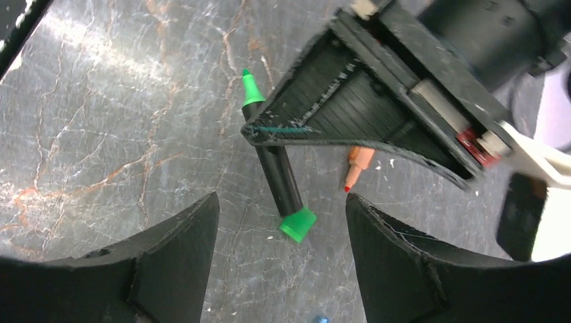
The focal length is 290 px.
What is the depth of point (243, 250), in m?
0.26
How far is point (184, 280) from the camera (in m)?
0.10
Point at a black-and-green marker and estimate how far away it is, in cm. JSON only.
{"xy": [278, 184], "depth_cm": 17.8}
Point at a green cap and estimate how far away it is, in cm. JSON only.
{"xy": [298, 222], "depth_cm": 27.5}
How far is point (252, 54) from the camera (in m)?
0.27
